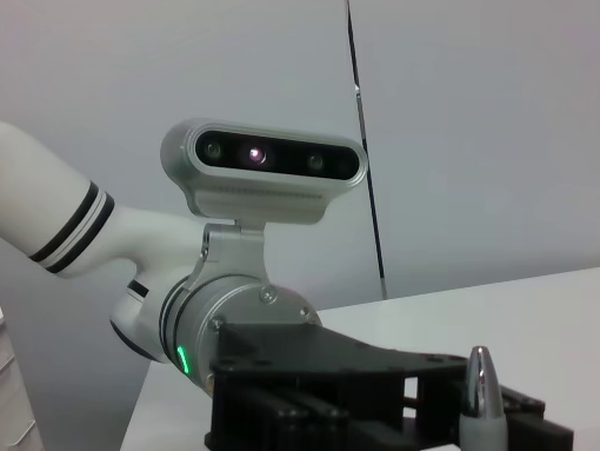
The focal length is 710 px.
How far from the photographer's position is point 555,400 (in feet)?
1.726

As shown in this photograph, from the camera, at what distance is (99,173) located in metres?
0.738

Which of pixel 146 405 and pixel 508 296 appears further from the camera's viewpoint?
pixel 508 296

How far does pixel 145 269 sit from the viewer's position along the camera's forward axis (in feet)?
1.316

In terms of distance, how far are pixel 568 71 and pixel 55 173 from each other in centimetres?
52.5

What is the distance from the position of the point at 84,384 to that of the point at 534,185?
1.735ft

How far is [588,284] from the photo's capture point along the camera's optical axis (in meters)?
0.717

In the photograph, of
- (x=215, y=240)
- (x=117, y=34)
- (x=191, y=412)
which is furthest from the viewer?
(x=117, y=34)

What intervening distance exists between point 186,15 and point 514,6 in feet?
1.042

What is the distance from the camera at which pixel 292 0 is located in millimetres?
696

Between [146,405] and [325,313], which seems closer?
[146,405]

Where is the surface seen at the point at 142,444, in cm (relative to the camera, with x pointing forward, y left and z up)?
(55.1, 12.1, -16.9)

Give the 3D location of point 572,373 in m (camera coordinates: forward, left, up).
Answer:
(0.560, -0.213, -0.116)

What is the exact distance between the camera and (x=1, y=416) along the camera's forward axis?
1.377 metres

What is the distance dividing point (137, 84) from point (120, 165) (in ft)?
0.279

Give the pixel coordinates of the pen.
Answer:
(482, 431)

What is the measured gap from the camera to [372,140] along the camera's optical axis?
737 millimetres

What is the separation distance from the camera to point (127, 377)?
0.782 metres
